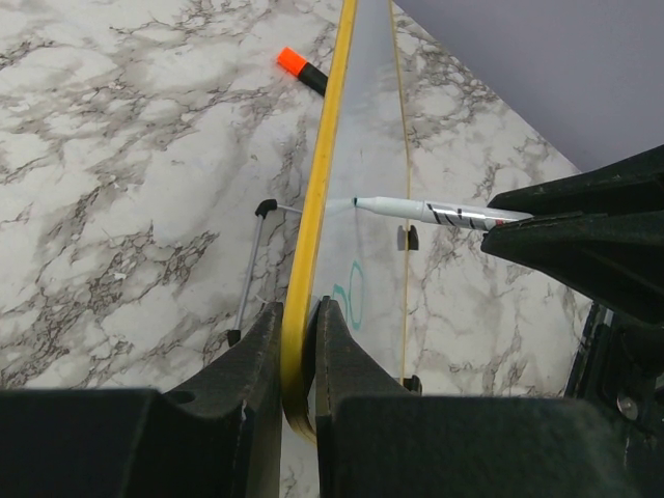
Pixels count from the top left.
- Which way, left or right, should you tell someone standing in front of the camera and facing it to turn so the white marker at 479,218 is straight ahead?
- Left.
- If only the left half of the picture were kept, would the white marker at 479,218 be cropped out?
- Yes.
